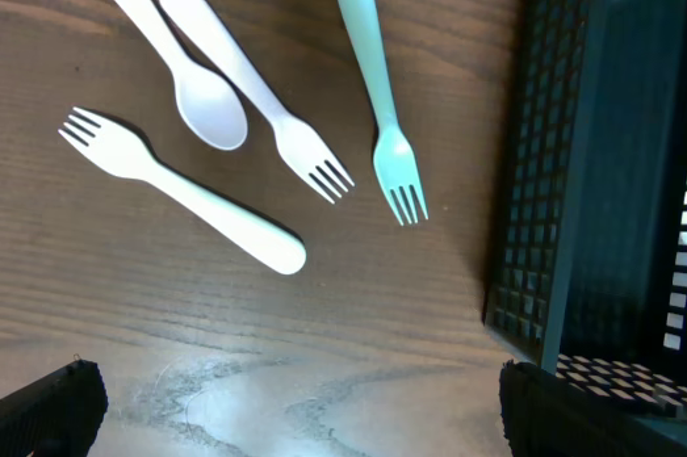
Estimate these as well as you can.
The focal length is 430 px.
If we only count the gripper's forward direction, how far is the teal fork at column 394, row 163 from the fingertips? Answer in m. 0.179
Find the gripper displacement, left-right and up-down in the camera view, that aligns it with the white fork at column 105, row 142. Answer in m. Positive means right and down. -0.109, -0.012
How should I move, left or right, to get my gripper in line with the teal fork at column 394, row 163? right
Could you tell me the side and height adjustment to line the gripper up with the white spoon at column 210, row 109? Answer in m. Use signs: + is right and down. -0.049, -0.028
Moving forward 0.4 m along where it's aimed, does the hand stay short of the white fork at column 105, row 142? No.
